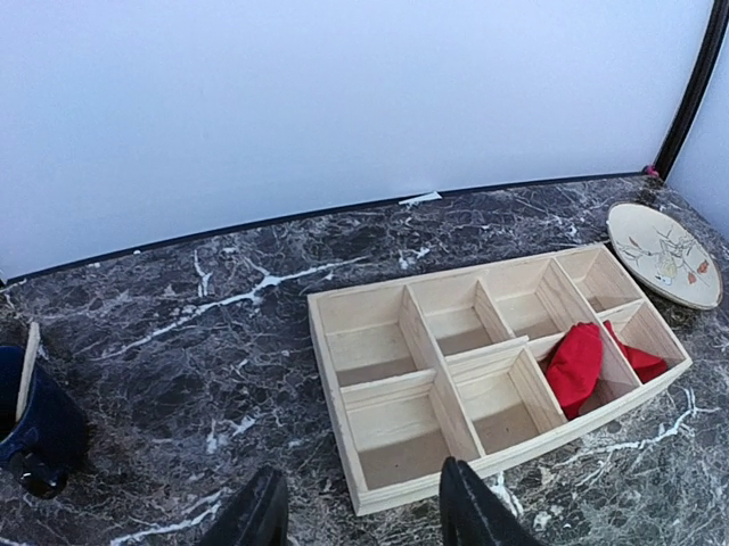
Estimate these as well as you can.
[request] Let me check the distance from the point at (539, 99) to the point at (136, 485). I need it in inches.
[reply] 24.5
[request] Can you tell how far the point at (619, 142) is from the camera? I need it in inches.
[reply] 22.3
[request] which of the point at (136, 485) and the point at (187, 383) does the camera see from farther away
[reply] point at (187, 383)
